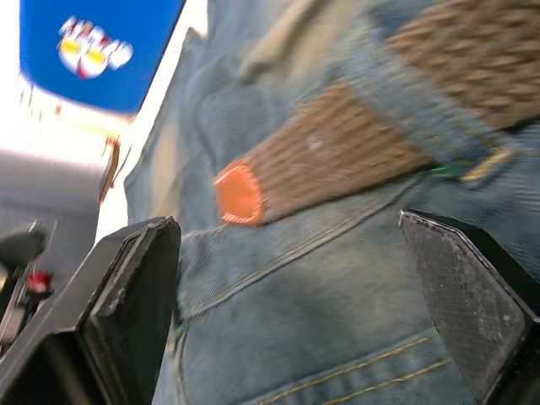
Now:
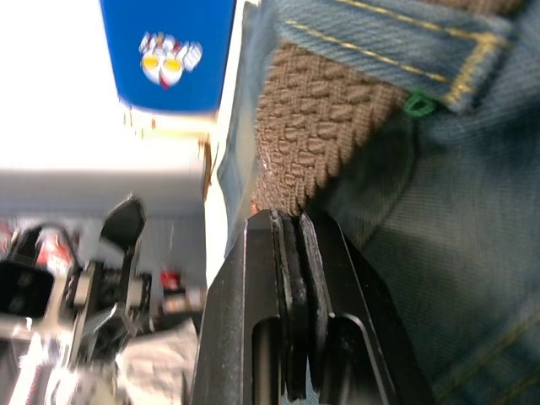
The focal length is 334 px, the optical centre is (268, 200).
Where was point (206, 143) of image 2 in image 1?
[115, 142]
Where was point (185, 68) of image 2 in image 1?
[109, 65]
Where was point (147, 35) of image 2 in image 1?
[72, 19]
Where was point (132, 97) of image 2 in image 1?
[37, 76]
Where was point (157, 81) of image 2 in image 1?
[73, 69]
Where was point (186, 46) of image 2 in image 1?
[116, 44]
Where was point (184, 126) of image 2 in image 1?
[94, 121]
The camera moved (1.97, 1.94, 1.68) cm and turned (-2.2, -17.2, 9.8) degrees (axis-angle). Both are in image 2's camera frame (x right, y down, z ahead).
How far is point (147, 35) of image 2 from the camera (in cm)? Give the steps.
In image 1: (72, 19)
Lens distortion: small
With the camera's turn undone = (72, 19) rotated by (2.2, 17.2, -9.8) degrees = (162, 51)
Disparity in y = 51 - 35 = 16 px
Pixels from centre = 51 - 200 = -149 px
Depth = (focal length * move down - pixels from centre * move ahead) / disparity = (334 * 1.94 - (-149) * 1.68) / 16 = (647.96 - (-250.32)) / 16 = 898.28 / 16 = 56.1 cm
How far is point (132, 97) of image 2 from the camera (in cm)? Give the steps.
In image 1: (37, 76)
Lens distortion: small
With the camera's turn undone = (37, 76) rotated by (2.2, 17.2, -9.8) degrees = (145, 108)
Disparity in x = 145 - 132 = 13 px
Pixels from centre = 145 - 268 = -123 px
Depth = (focal length * move right - pixels from centre * move ahead) / disparity = (334 * 1.97 - (-123) * 1.68) / 13 = (657.98 - (-206.64)) / 13 = 864.62 / 13 = 66.5 cm
